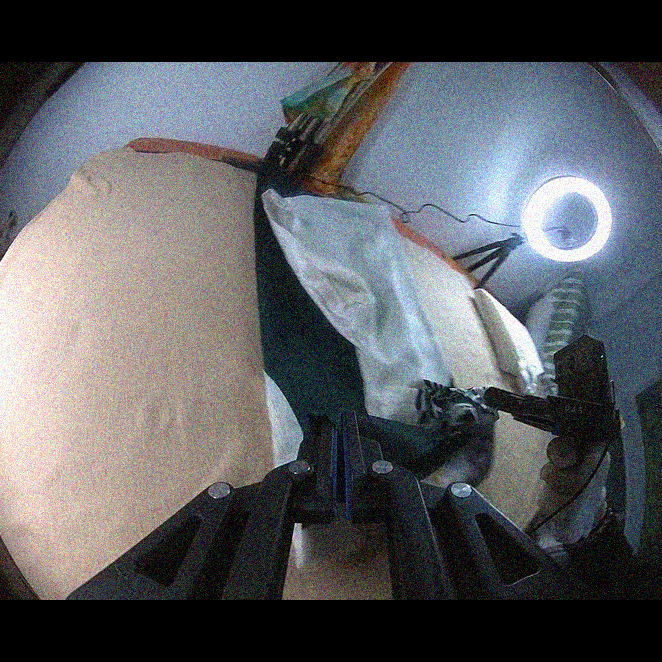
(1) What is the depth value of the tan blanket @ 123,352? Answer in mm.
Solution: 122 millimeters
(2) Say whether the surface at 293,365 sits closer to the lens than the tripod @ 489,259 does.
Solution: Yes
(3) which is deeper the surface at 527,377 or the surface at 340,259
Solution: The surface at 527,377
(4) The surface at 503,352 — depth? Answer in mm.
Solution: 410 millimeters
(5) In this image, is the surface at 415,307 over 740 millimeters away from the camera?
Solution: No
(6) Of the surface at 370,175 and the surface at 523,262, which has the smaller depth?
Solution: The surface at 370,175
